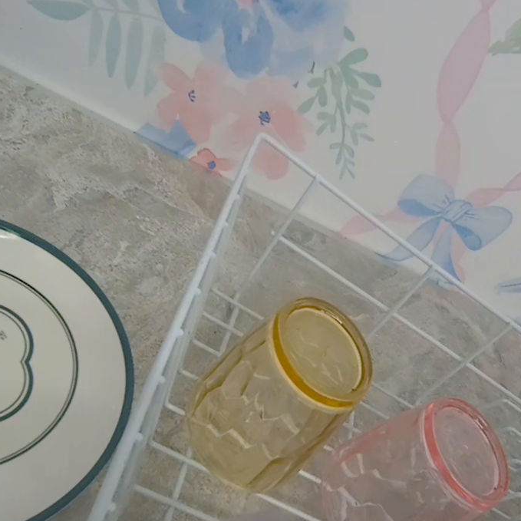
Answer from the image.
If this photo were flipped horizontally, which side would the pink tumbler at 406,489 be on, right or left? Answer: left
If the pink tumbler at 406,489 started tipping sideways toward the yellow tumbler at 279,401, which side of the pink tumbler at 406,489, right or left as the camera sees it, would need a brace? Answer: left
